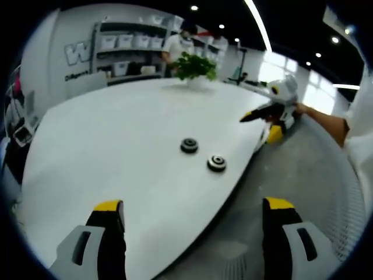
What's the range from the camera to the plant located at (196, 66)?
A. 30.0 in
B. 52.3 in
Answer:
A. 30.0 in
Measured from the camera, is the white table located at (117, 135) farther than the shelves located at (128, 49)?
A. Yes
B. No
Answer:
B. No
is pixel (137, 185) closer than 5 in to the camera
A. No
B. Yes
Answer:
A. No
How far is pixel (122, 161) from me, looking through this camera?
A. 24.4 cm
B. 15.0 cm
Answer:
A. 24.4 cm
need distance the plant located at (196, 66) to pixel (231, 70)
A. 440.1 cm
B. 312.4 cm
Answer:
A. 440.1 cm
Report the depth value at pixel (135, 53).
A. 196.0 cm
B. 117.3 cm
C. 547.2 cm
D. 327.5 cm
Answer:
A. 196.0 cm
